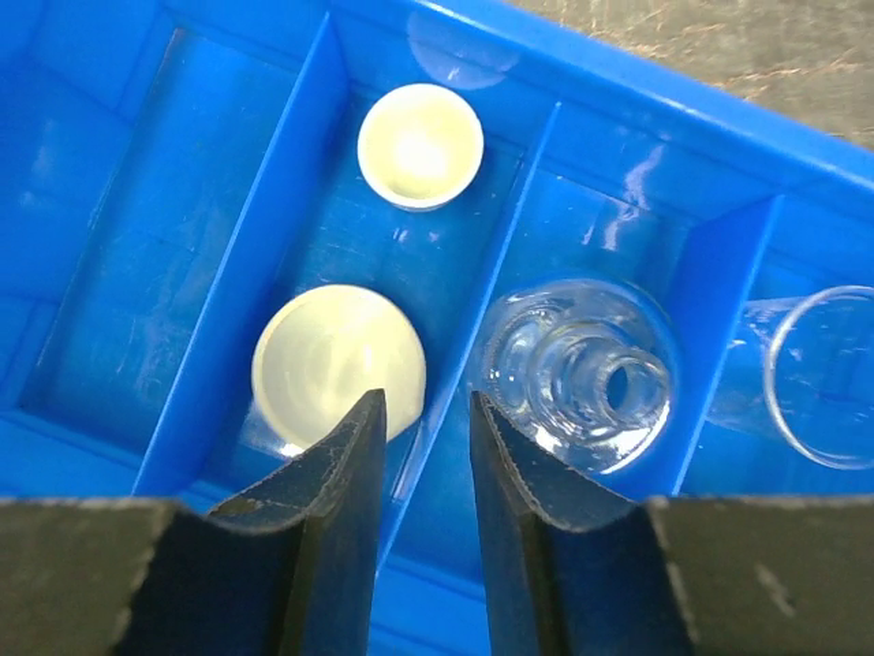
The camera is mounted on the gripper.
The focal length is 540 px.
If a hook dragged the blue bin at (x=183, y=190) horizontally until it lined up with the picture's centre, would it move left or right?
right
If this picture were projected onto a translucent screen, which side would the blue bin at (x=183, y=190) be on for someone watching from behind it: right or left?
right
